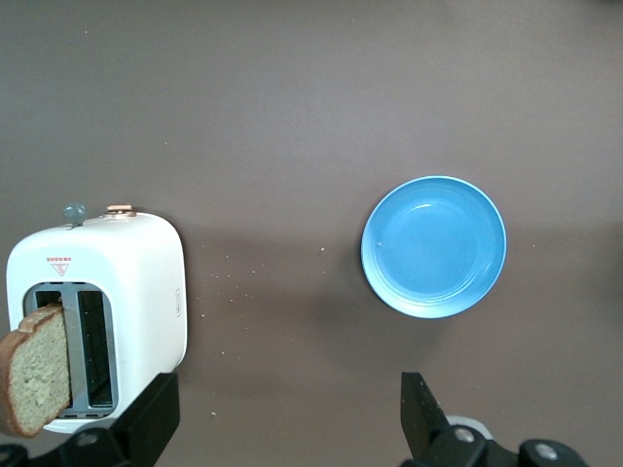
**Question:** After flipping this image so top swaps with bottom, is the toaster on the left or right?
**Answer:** left

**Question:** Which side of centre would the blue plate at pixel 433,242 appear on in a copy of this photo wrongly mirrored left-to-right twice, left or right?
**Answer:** right

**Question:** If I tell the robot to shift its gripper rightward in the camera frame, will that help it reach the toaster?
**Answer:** no

